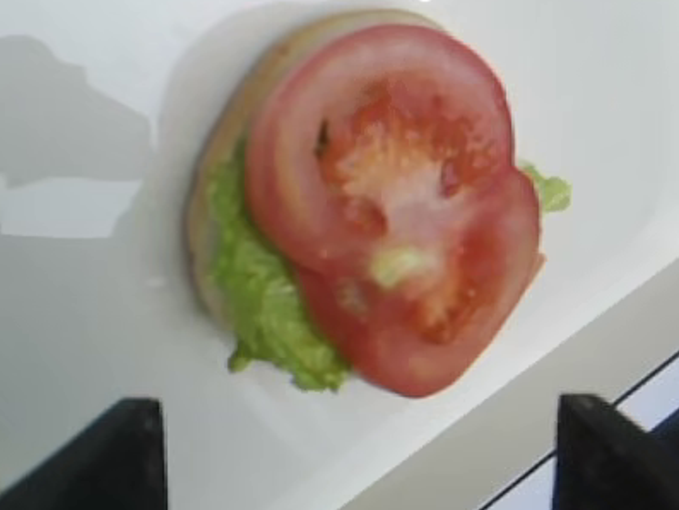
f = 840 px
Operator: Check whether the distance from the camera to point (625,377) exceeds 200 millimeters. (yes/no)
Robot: Yes.
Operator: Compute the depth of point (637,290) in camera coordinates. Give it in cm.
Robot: Maybe 28.1 centimeters.
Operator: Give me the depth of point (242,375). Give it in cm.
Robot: 20.9 centimeters from the camera.
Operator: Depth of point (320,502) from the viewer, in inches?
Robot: 9.4 inches.
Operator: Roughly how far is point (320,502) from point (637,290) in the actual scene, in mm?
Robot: 128 millimeters or so.
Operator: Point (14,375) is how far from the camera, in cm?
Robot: Around 17.9 centimeters.
